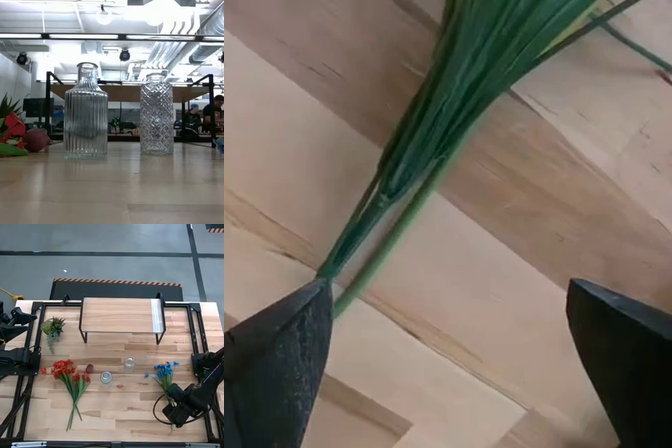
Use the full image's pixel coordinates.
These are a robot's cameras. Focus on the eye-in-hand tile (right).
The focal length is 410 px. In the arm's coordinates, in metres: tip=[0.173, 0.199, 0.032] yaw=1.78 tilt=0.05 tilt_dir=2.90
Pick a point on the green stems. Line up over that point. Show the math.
Green stems: pixel (441, 137)
Going straight down, the gripper lands at: (443, 227)
Offset right in the image ≈ -0.002 m
Offset up in the image ≈ 0.035 m
Image right, in the arm's axes = (cos(yaw), sin(yaw)) = (cos(1.78), sin(1.78)) = (-0.208, 0.978)
Image up, in the arm's axes = (-sin(yaw), cos(yaw)) = (-0.978, -0.208)
Move = offset right * image right + offset up * image up = -0.002 * (-0.208, 0.978) + 0.035 * (-0.978, -0.208) = (-0.034, -0.009) m
New position = tip + move = (0.173, 0.199) + (-0.034, -0.009) = (0.139, 0.190) m
Distance to move = sqrt((-0.034)^2 + (-0.009)^2) = 0.035 m
Lined up before the move (within 0.02 m)? 0.035 >= 0.02, so no
